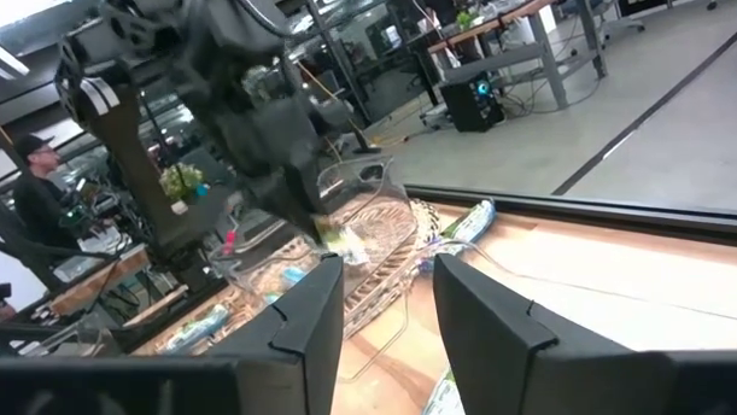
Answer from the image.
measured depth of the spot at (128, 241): 169.6 centimetres
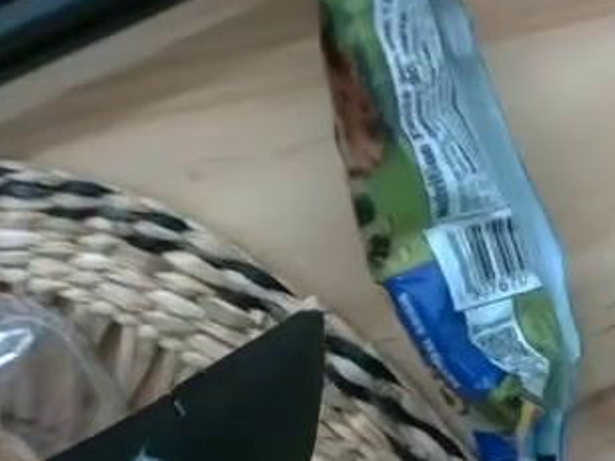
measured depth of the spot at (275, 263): 16.6 centimetres
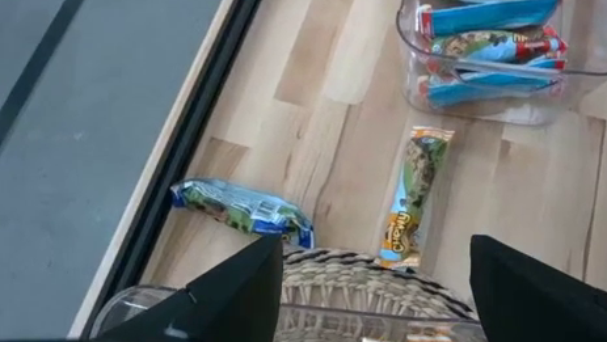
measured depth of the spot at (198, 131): 42.0 centimetres
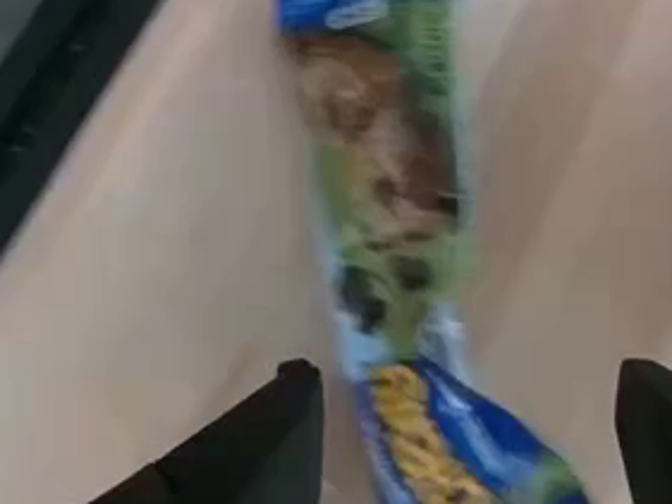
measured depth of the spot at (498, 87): 17.9 centimetres
